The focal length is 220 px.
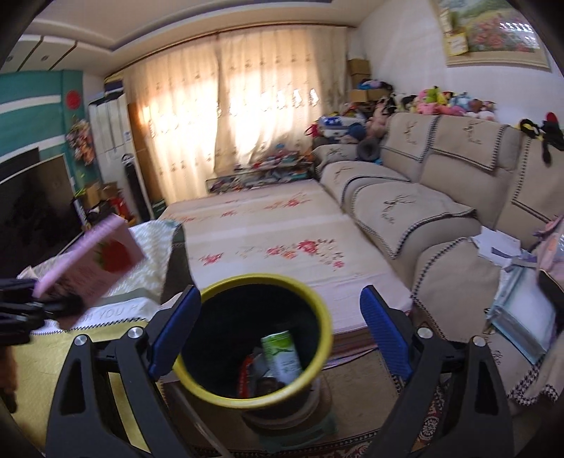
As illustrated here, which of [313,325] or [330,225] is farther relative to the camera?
[330,225]

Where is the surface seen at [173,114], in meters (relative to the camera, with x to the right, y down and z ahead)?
(-1.373, -1.503, 2.277)

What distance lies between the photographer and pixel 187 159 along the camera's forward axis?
258.0 centimetres

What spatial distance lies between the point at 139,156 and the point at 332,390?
301.0 cm

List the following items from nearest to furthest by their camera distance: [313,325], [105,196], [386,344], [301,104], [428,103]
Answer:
[386,344] → [313,325] → [428,103] → [105,196] → [301,104]

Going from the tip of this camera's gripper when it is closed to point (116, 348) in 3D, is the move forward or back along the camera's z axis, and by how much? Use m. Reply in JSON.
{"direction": "back", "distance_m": 0.075}

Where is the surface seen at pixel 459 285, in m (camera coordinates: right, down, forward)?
(0.573, 0.176, 0.498)

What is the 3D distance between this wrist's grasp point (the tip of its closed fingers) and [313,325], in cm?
21.0

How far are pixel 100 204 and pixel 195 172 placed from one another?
1.339 metres

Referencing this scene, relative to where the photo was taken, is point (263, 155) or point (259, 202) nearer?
point (259, 202)

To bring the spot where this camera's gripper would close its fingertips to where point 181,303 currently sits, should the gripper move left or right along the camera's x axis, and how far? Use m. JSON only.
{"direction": "left", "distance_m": 0.048}

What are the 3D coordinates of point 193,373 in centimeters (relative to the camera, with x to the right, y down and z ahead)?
(-12.5, 20.6, 24.5)

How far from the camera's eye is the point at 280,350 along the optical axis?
1.162 ft

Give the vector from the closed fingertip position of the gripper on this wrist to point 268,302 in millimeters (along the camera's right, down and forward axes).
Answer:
(-21, 93, 243)

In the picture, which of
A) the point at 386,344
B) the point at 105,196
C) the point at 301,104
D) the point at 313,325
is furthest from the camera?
the point at 301,104

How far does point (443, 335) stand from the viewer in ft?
1.673

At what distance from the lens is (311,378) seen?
195 millimetres

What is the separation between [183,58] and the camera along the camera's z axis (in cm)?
191.1

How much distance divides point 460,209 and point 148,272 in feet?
4.172

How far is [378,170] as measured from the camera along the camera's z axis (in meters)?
1.532

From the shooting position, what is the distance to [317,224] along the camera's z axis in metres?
1.506

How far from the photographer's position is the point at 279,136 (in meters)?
2.631

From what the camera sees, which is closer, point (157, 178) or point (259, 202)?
point (259, 202)

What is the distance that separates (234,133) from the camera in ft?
8.374

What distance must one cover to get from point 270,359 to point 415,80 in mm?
2331

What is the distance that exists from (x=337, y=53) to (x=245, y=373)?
10.536ft

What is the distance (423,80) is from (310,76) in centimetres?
146.8
